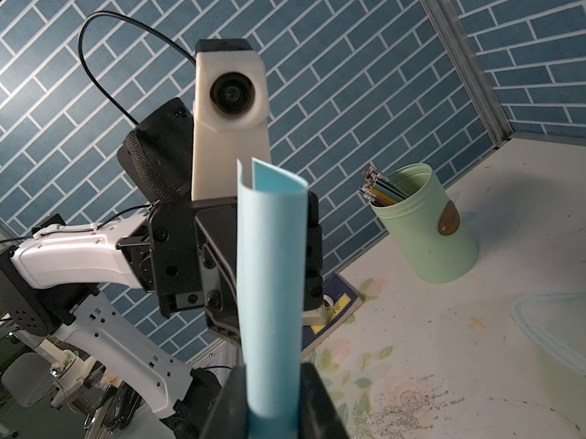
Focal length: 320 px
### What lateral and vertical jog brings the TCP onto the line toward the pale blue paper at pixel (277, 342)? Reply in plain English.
Lining the jaws up with the pale blue paper requires a translation of 2 mm to the right and 24 mm up.

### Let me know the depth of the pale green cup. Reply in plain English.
Along the camera's viewing axis, the pale green cup is 473 mm out.

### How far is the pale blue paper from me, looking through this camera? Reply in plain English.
Measured from the camera, the pale blue paper is 77 mm away.

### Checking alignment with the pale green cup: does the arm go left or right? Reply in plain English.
In this image, the pale green cup sits on the gripper's right.

